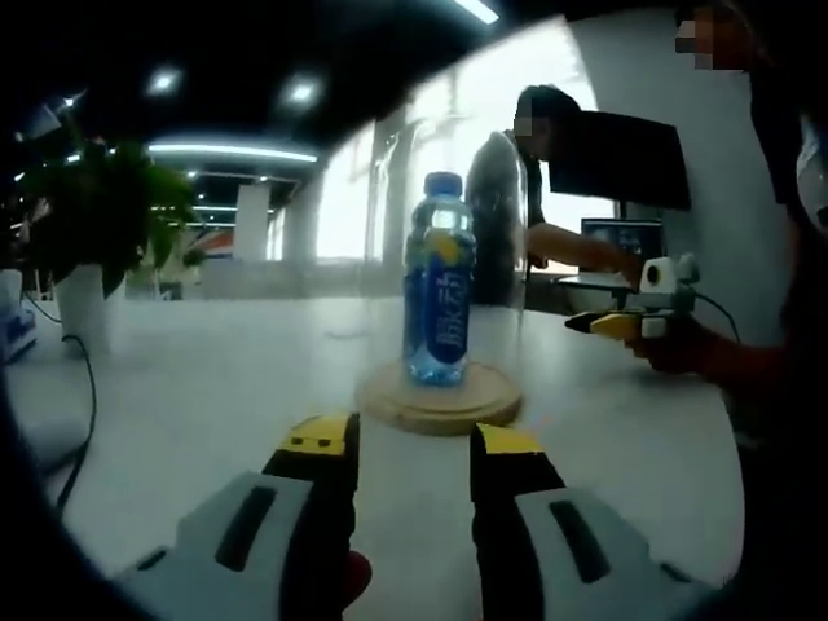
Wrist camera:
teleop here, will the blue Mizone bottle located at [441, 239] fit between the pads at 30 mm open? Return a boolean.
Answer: false
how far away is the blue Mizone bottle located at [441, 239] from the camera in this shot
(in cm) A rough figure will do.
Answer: 24 cm
